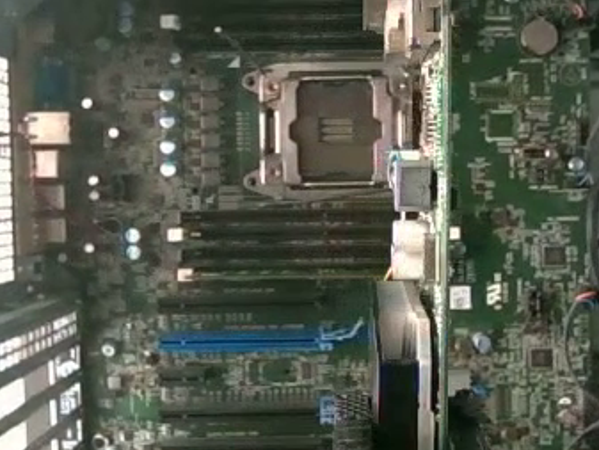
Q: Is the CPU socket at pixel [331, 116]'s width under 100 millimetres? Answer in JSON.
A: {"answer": true}
